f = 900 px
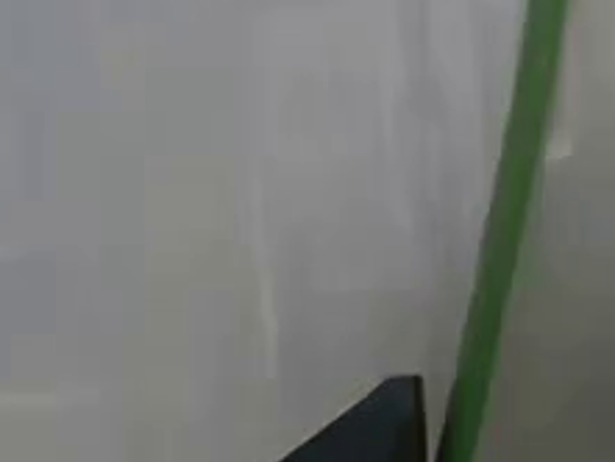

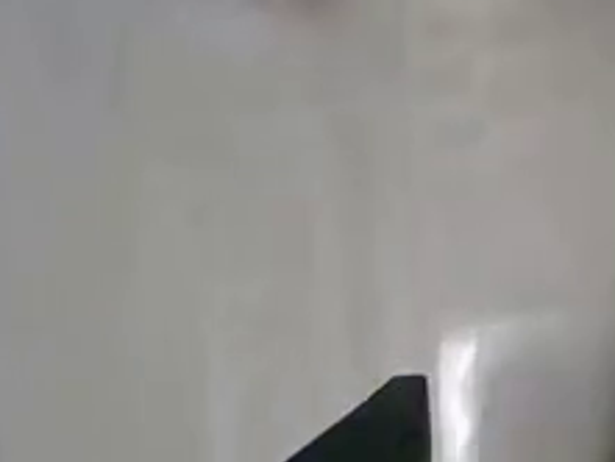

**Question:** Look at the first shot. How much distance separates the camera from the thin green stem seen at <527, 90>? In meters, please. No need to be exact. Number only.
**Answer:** 0.10

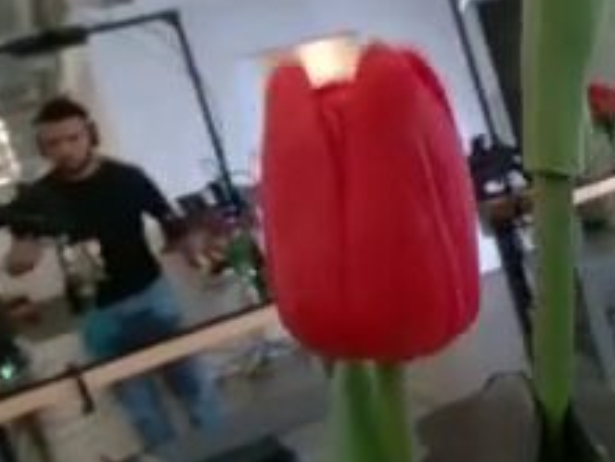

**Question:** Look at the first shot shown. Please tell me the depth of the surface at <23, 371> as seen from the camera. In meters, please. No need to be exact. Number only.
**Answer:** 0.12

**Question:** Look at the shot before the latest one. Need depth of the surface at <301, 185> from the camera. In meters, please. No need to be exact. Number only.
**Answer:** 0.26

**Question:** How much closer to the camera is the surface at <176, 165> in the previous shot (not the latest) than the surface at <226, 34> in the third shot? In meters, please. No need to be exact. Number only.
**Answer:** 4.22

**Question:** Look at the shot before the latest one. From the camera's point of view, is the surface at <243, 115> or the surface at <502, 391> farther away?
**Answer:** surface at <243, 115>

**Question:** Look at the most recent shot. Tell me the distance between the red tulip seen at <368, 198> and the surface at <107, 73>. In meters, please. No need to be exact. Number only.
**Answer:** 3.90

